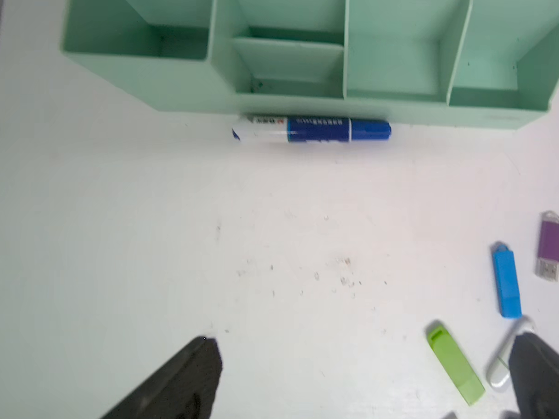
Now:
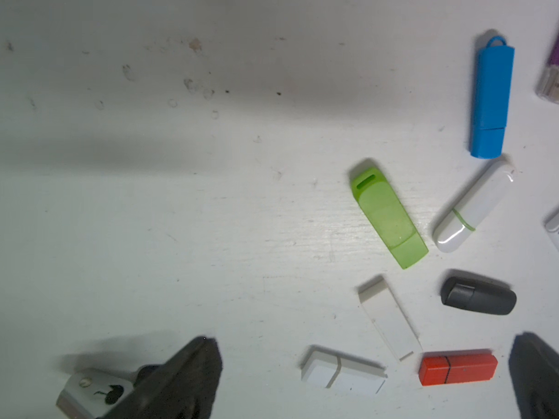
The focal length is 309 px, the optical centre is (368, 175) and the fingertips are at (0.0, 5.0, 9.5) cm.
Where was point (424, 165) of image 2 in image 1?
[472, 324]
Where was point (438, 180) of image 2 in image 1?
[484, 334]
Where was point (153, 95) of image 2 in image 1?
[326, 287]
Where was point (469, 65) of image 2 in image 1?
[489, 261]
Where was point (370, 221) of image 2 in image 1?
[442, 365]
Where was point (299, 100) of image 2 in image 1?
[395, 285]
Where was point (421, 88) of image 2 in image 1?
[462, 276]
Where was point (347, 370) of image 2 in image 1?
out of view
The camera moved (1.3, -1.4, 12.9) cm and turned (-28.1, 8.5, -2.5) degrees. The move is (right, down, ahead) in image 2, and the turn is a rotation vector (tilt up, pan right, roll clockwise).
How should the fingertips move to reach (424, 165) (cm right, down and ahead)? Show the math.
Same point in image 1: (472, 324)
Lens distortion: small, but non-square pixels can throw off triangulation
Depth ≈ 16.2 cm
Right of the camera = (x − centre x) × depth ÷ focal length = (424 − 368) × 16.2 ÷ 309 = 2.9 cm
Down from the camera = (y − centre y) × depth ÷ focal length = (165 − 175) × 16.2 ÷ 309 = -0.5 cm
Offset = (right, down, depth) − fingertips = (2.9, -0.5, 16.2) − (0.0, 5.0, 9.5) = (2.9, -5.5, 6.7) cm
Is that point where the fingertips would close? no
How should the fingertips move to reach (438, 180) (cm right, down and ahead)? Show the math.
Same point in image 1: (484, 334)
Lens distortion: small, but non-square pixels can throw off triangulation
Depth ≈ 16.7 cm
Right of the camera = (x − centre x) × depth ÷ focal length = (438 − 368) × 16.7 ÷ 309 = 3.8 cm
Down from the camera = (y − centre y) × depth ÷ focal length = (180 − 175) × 16.7 ÷ 309 = 0.3 cm
Offset = (right, down, depth) − fingertips = (3.8, 0.3, 16.7) − (0.0, 5.0, 9.5) = (3.8, -4.7, 7.2) cm
Is that point where the fingertips would close? no
